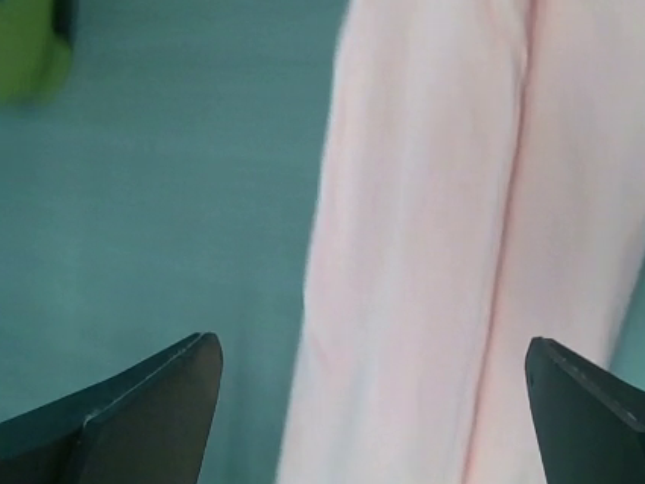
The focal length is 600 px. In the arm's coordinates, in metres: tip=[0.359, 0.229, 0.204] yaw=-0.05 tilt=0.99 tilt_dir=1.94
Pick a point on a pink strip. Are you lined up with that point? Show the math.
Pink strip: pixel (500, 264)
Spot straight below the gripper: (560, 313)
Gap right in the image ~ -0.033 m
Gap up in the image ~ 0.025 m
Image right, in the arm's axes = (cos(yaw), sin(yaw)) = (cos(-0.05), sin(-0.05)) = (0.999, -0.050)
Image up, in the arm's axes = (-sin(yaw), cos(yaw)) = (0.050, 0.999)
Move = gap right * image right + gap up * image up = -0.033 * (0.999, -0.050) + 0.025 * (0.050, 0.999) = (-0.032, 0.027) m
Target = tip + move = (0.359, 0.229) + (-0.032, 0.027) = (0.327, 0.256) m
Length of the move = sqrt((-0.032)**2 + 0.027**2) = 0.042 m
Lined up (within 0.02 m)? 0.042 >= 0.02, so no
